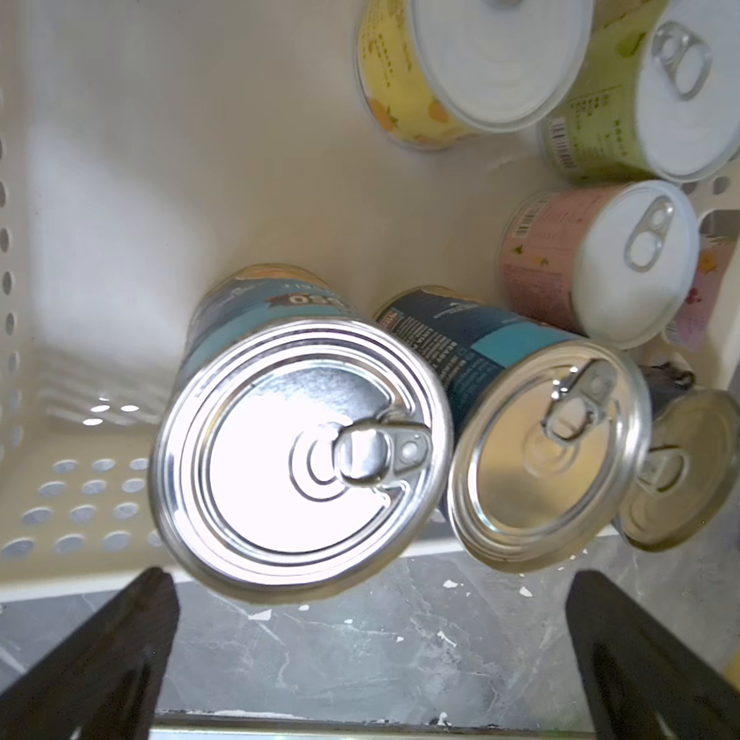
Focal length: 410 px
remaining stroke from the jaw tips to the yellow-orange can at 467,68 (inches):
4.6
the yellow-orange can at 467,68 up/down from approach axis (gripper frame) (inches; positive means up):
4.3
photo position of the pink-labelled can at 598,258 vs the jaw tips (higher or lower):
higher
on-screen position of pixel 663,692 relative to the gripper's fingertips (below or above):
below
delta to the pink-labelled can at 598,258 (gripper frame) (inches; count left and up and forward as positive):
(-4.3, 1.6, 5.1)
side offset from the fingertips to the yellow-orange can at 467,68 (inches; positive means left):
-1.5
